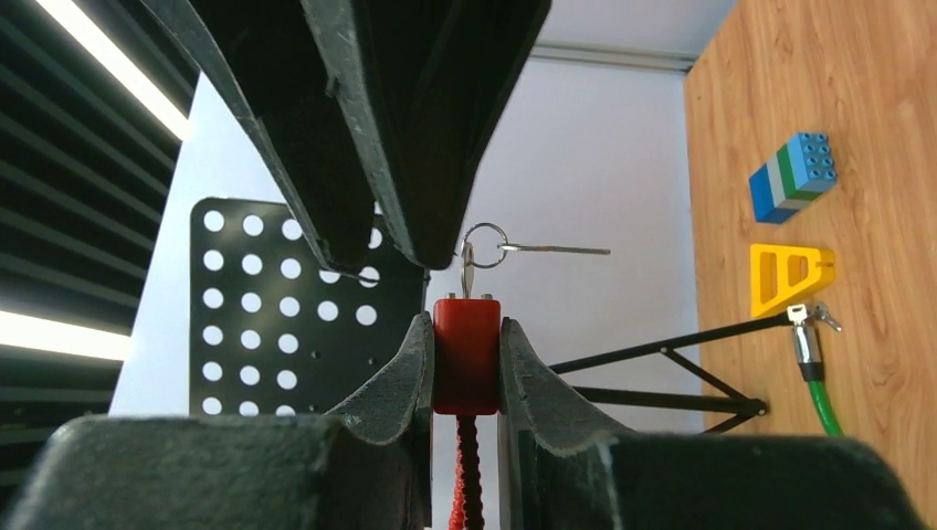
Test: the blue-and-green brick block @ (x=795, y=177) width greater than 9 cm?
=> Nope.
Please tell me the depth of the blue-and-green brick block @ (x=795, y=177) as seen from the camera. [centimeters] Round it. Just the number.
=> 52
